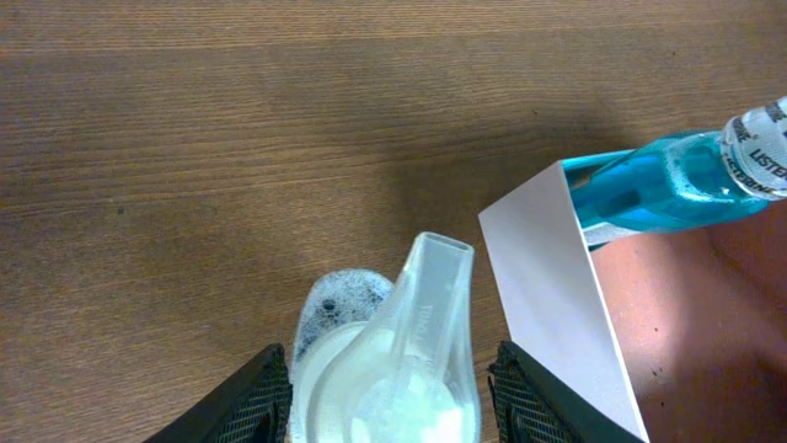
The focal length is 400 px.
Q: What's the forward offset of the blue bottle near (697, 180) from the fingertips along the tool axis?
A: 3 inches
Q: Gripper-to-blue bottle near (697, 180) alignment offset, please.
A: 4 inches to the right; 1 inch up
